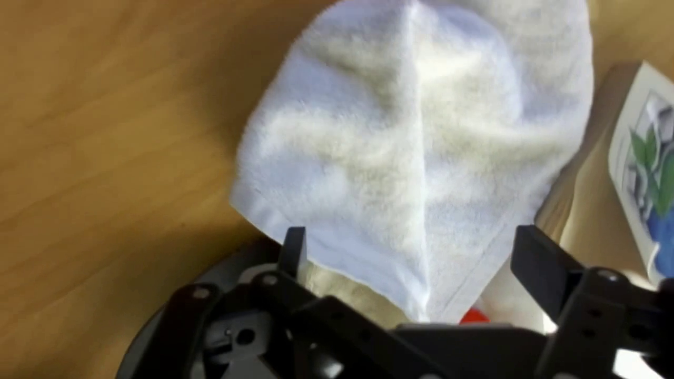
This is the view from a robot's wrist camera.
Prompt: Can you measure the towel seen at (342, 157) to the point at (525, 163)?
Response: Just about 115 millimetres.

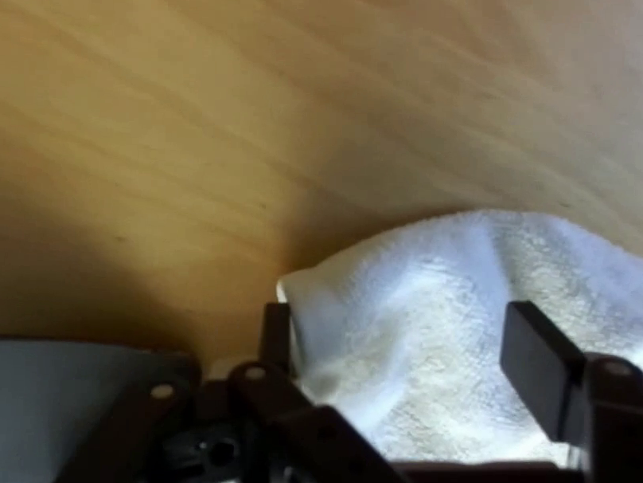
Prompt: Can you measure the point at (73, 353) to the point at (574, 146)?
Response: Just about 178 millimetres.

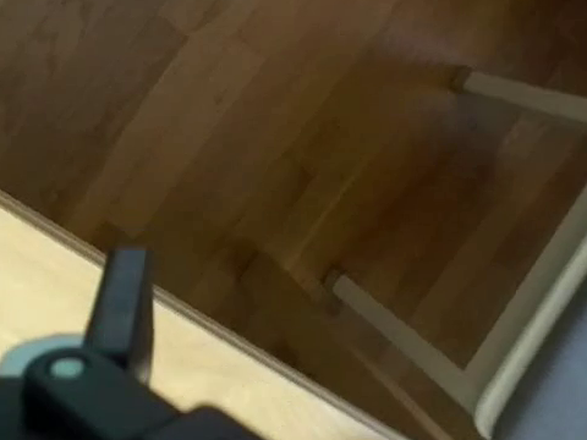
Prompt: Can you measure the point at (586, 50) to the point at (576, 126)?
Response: Just about 349 millimetres.

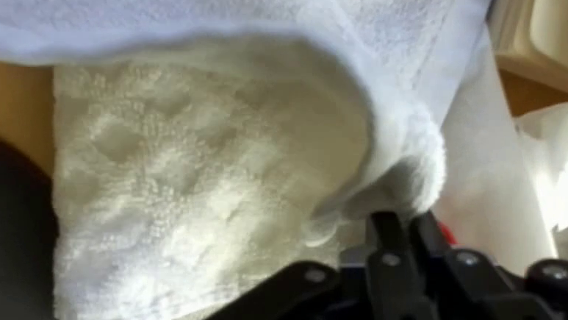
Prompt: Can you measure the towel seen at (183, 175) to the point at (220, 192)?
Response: Just about 13 millimetres.

